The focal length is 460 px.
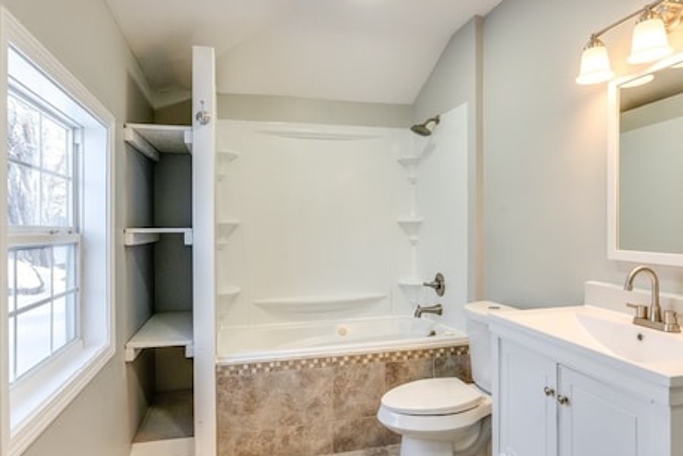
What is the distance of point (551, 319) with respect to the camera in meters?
1.74

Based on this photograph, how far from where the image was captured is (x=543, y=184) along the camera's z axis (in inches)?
88.0

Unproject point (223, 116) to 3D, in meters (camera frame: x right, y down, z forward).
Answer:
(-0.84, -0.80, 3.42)

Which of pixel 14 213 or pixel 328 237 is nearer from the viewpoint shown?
pixel 14 213

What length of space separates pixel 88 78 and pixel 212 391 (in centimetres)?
154

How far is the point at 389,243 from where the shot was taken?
3688 mm

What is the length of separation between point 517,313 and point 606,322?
0.32m

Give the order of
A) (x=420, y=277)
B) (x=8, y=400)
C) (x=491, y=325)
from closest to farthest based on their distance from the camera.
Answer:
(x=8, y=400), (x=491, y=325), (x=420, y=277)

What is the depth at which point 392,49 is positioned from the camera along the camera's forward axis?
10.4ft

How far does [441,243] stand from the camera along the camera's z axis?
322 centimetres

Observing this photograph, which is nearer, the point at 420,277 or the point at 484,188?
the point at 484,188

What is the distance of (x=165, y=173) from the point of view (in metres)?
3.39

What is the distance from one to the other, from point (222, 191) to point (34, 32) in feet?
6.84

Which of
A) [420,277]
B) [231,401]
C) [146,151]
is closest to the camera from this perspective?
[231,401]

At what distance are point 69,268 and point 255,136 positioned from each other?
5.96ft

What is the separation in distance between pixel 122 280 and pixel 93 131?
742 mm

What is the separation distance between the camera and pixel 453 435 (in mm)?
2061

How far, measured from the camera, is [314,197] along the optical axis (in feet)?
11.7

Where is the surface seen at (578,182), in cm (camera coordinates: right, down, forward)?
(106, -20, 202)

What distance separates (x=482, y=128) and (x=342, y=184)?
48.8 inches

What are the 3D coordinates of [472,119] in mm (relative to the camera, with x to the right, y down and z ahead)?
(792, -648, 2772)

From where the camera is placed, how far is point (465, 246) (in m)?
2.87

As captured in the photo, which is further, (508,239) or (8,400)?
(508,239)
